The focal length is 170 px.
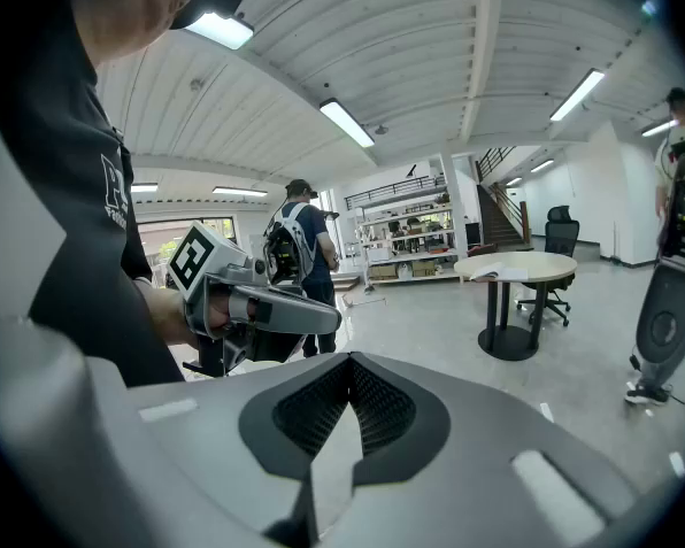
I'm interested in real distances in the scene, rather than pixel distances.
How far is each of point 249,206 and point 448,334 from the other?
570.3cm

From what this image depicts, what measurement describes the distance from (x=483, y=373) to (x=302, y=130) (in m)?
3.462

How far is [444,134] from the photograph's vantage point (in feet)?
8.096

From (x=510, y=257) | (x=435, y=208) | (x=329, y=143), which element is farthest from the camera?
(x=435, y=208)

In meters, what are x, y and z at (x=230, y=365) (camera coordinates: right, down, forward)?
(-0.123, 0.100, 0.161)

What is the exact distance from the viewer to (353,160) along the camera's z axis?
3.345 metres

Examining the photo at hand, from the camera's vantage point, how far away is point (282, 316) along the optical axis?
0.153 metres

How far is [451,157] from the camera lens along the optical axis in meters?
2.683

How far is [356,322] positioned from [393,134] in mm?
3198

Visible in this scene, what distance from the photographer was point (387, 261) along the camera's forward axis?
3406mm

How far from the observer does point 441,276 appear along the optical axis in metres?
2.925

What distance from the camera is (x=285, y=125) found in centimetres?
189.3

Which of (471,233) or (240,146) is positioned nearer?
(240,146)

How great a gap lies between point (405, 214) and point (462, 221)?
1131 mm

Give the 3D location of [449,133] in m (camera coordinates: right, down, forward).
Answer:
(2.013, -2.678, 2.405)

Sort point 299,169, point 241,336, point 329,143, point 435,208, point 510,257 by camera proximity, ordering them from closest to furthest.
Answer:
point 241,336 < point 510,257 < point 329,143 < point 435,208 < point 299,169

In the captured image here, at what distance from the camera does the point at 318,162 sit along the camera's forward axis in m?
3.256

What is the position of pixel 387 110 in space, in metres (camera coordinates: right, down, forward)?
(0.606, -2.294, 1.842)

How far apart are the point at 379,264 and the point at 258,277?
3.523 m

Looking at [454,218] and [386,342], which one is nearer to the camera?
[386,342]

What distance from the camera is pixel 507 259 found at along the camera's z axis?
1.120 metres

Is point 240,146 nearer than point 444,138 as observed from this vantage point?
Yes

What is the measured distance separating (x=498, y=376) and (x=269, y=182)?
451.3 cm
